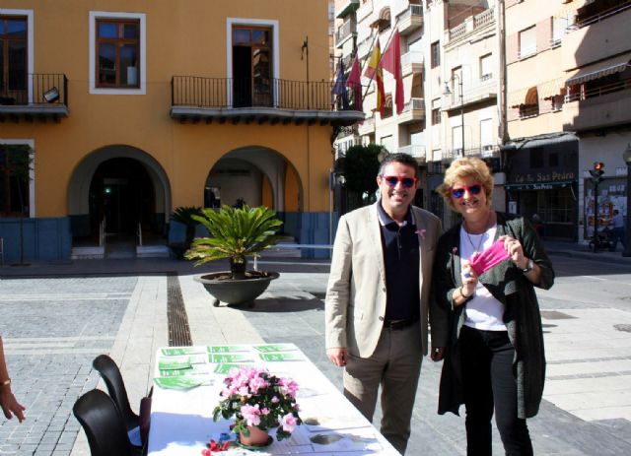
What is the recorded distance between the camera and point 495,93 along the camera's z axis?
3344 cm

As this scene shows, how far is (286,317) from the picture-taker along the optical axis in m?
9.45

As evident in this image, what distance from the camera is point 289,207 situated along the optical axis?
79.3 ft

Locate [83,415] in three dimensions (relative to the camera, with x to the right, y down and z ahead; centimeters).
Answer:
(-98, 79, 275)

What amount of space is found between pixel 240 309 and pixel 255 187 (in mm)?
16839

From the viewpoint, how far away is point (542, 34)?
97.6 feet

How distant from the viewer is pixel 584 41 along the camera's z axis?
25938 mm

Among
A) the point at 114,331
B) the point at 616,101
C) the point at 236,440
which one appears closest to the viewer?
the point at 236,440

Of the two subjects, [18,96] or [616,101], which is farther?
[616,101]

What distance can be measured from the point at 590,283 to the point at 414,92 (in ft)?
101

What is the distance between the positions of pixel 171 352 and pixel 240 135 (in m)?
15.9

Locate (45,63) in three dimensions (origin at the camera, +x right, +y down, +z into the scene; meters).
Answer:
(-7.47, -4.56, 18.16)

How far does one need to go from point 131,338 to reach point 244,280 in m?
2.36

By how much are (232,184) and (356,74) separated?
338 inches

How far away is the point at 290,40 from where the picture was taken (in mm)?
19422

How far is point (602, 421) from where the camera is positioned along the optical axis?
4945 mm

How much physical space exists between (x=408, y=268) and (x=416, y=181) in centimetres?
46

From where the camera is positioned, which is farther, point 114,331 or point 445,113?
point 445,113

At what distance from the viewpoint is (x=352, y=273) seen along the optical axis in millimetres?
3539

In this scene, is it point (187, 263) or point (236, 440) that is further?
point (187, 263)

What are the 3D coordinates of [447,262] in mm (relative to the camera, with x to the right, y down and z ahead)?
(685, 179, 3408)

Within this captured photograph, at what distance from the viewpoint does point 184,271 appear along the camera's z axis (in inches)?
614

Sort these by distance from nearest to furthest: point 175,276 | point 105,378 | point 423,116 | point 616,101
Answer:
1. point 105,378
2. point 175,276
3. point 616,101
4. point 423,116
